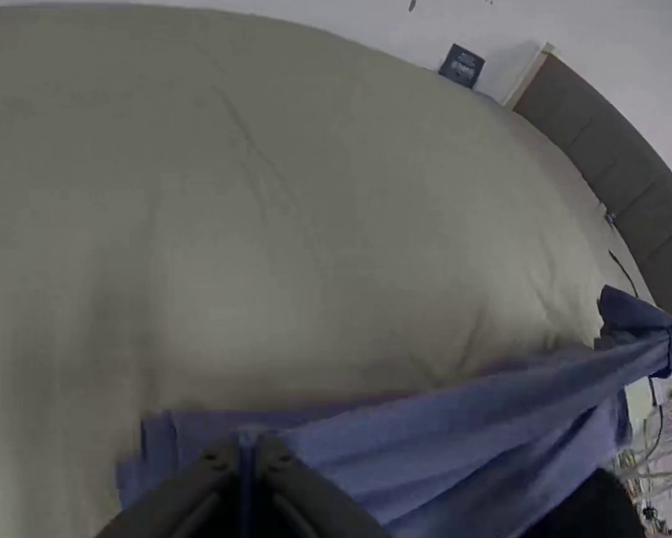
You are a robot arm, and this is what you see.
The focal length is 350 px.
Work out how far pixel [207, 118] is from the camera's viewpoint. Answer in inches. 15.1 inches
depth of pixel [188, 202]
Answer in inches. 11.6 inches
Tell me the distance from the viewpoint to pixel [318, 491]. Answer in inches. 2.9 inches
